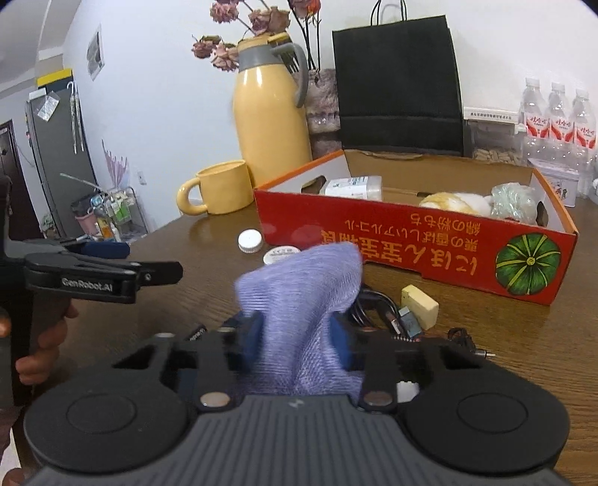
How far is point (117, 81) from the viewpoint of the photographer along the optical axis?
3.815 feet

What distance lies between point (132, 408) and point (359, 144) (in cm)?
57.6

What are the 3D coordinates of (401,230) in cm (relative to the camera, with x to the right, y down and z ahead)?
(8.6, -1.7, 22.2)

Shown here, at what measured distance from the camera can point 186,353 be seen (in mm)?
76

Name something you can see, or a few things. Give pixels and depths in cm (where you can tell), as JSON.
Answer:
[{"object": "red cardboard box", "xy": [411, 239], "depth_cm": 22.1}, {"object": "purple cloth", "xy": [303, 284]}, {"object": "pale yellow block", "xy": [419, 307], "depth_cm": 18.0}]

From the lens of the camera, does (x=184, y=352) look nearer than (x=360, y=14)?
Yes

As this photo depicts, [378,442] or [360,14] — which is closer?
[378,442]

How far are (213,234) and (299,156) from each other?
0.721 feet

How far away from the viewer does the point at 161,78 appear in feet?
3.091

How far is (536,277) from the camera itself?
0.530ft

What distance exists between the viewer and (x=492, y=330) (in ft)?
0.541

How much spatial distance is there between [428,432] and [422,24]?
1.836ft

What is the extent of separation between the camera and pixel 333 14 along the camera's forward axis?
0.492 metres

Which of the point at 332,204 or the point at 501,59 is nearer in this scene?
the point at 332,204

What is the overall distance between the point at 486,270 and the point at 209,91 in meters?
0.984

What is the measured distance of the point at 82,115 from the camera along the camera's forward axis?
1.705 m

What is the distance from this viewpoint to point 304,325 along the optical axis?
0.399ft

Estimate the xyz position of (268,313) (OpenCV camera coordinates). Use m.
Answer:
(-0.014, 0.029, 0.126)
